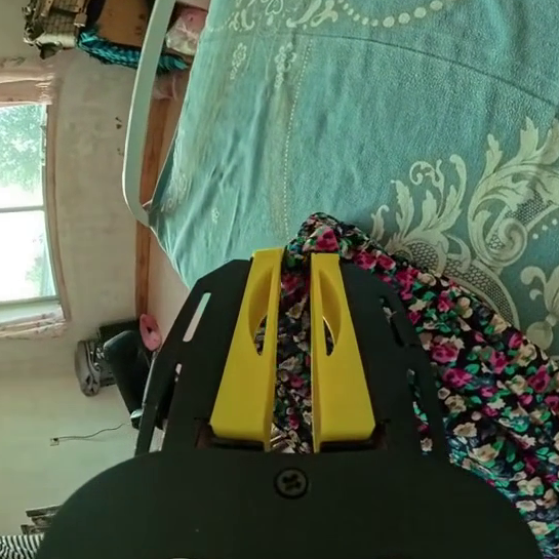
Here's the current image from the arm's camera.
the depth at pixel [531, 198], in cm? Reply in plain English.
In this image, the depth of pixel [531, 198] is roughly 12.7cm.

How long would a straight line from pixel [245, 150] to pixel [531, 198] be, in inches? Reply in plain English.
Taking depth into account, pixel [245, 150] and pixel [531, 198] are 12.3in apart.

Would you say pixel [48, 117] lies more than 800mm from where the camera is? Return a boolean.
true

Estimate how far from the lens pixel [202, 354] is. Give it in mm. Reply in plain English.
The depth of pixel [202, 354] is 77mm.

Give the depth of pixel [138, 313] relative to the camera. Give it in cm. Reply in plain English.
The camera sees pixel [138, 313] at a depth of 349.3cm.

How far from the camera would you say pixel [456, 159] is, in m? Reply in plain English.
Pixel [456, 159] sits 0.159m from the camera.

